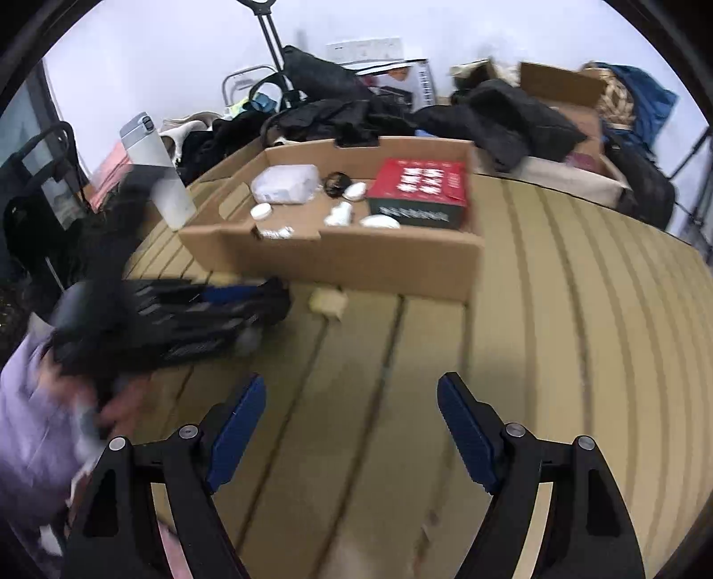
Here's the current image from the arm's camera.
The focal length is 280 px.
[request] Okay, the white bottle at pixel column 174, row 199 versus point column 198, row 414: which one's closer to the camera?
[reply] point column 198, row 414
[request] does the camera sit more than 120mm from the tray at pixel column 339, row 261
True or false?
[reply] true
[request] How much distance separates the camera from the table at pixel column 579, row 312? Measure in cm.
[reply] 19.5cm
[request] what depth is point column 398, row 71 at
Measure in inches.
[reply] 22.7in
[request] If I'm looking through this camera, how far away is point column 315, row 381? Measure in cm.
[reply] 20.4cm
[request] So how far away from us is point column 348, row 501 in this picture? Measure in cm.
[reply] 14.6cm
